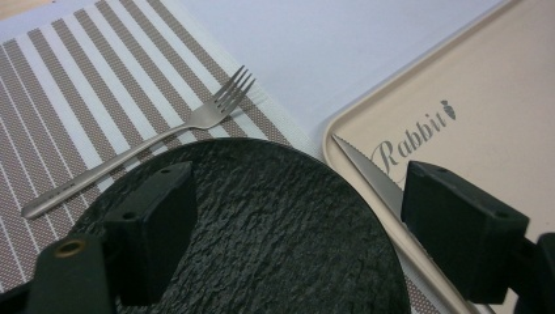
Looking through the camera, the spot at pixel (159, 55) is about 26.6 centimetres away.
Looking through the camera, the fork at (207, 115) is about 23.8 centimetres away.
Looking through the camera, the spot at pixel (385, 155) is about 22.5 centimetres away.
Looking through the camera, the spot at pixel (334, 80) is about 26.0 centimetres away.
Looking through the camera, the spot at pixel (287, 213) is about 19.0 centimetres away.
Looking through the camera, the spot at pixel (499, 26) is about 29.4 centimetres away.
